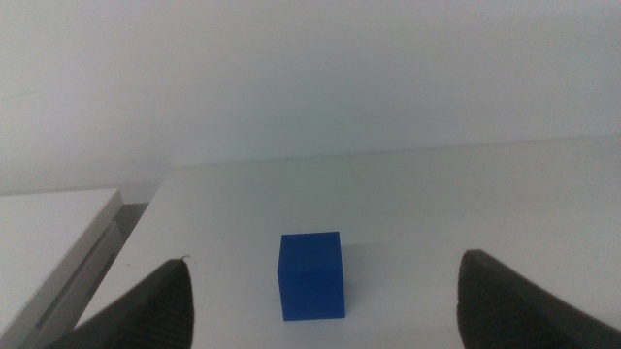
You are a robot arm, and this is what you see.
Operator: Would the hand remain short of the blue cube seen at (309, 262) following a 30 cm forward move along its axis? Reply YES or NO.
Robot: NO.
